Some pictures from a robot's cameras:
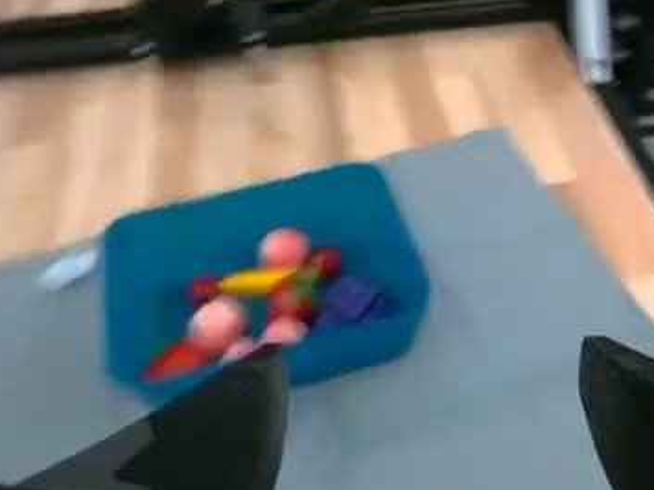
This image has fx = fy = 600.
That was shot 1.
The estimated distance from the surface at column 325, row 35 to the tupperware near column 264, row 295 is 330mm.
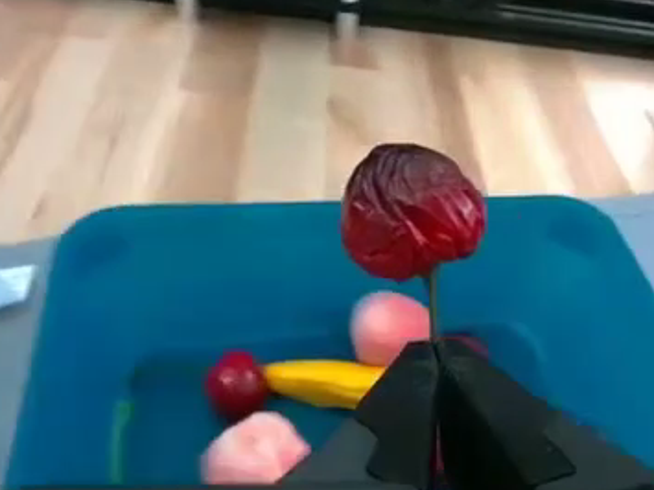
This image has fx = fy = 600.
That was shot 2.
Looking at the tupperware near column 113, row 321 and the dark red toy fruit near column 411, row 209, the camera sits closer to the dark red toy fruit.
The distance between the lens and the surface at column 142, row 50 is 387mm.
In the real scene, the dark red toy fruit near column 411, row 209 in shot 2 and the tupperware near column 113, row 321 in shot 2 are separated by 138mm, point to point.
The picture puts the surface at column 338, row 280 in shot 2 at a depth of 221mm.
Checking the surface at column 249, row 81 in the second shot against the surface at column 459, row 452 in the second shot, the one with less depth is the surface at column 459, row 452 in the second shot.
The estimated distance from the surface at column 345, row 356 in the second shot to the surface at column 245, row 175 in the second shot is 124mm.
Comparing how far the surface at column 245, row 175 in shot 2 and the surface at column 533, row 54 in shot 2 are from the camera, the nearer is the surface at column 245, row 175 in shot 2.
